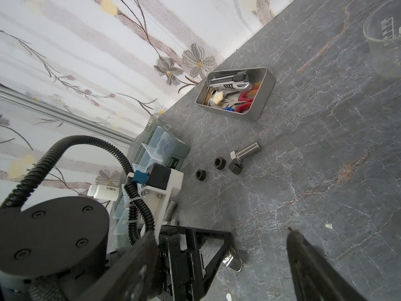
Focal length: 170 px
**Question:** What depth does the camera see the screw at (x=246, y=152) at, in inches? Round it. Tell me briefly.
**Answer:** Measured from the camera, the screw at (x=246, y=152) is 11 inches away.

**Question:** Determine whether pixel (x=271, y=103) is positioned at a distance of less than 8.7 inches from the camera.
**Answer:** No

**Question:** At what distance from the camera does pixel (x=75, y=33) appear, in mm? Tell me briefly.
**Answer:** Relative to the camera, pixel (x=75, y=33) sits at a depth of 503 millimetres.

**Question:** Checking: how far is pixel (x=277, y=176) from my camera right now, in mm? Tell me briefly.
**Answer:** The estimated depth of pixel (x=277, y=176) from the camera is 231 millimetres.

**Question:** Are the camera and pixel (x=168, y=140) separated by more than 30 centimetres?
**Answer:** Yes

